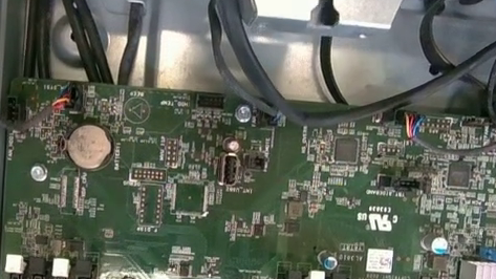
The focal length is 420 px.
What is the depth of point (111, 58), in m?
0.211
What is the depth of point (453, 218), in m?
0.205
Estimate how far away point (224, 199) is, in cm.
20.1
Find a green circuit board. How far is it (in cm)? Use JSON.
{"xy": [206, 204], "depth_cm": 20.0}
